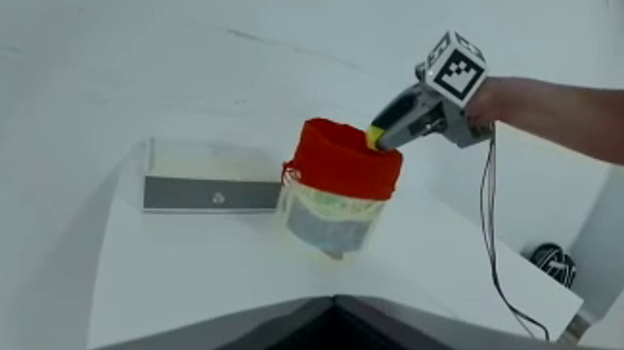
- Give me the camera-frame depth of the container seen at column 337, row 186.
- around 41.9 centimeters
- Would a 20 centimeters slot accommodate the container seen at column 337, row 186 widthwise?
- yes
